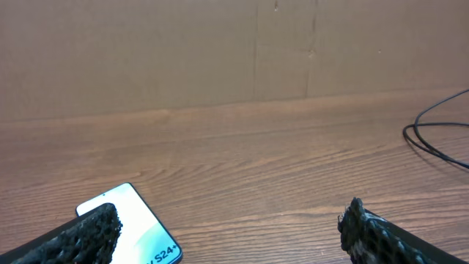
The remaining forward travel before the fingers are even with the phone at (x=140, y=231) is 5.0 inches.
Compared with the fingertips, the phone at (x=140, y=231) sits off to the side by 4.3 inches left.
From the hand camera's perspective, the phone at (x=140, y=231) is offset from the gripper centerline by 6.0 inches down.
